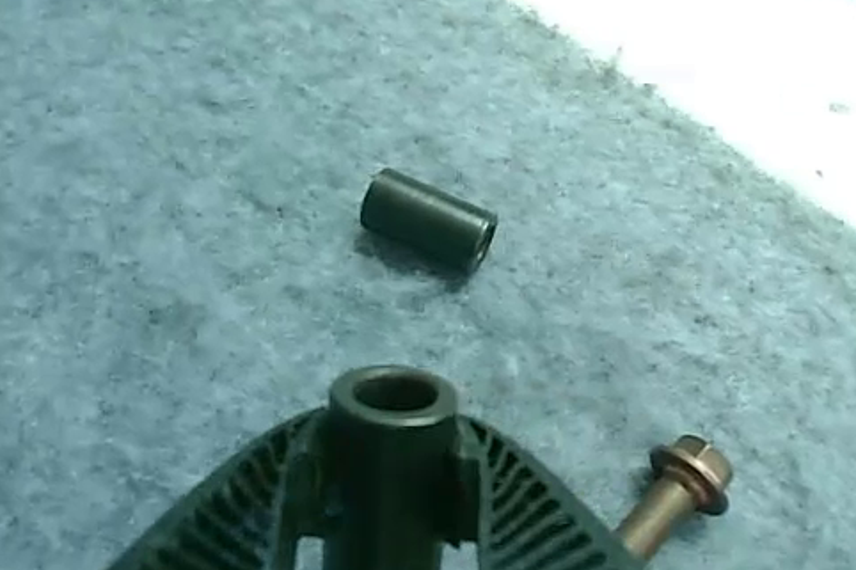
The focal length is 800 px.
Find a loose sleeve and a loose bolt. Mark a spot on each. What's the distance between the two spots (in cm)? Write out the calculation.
Loose sleeve: at (427, 219), depth ≈ 21.4 cm
Loose bolt: at (672, 492), depth ≈ 18.5 cm
Gap in the image plane ≈ 8.6 cm
Depth gap = 21.4 - 18.5 = 2.9 cm
Total distance = √(gap in the image plane² + depth gap²) = √(8.6² + 2.9²) = 9.1 cm
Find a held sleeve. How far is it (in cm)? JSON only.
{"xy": [389, 478], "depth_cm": 11.7}
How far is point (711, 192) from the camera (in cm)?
24.2
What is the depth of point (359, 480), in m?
0.12
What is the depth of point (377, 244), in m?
0.23
